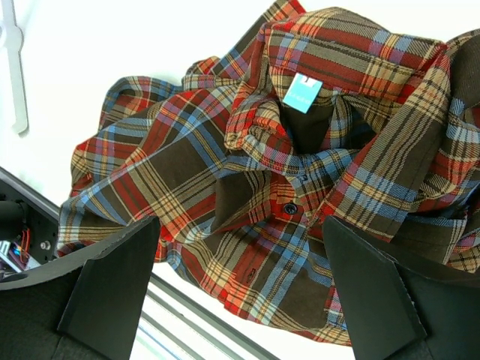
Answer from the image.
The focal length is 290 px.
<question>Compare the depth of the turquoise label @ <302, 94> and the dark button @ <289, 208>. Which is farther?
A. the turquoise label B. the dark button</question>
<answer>B</answer>
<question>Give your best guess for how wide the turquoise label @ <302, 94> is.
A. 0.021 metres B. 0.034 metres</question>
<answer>A</answer>
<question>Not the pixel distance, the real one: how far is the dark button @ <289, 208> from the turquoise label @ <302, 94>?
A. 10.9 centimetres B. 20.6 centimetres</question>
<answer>A</answer>
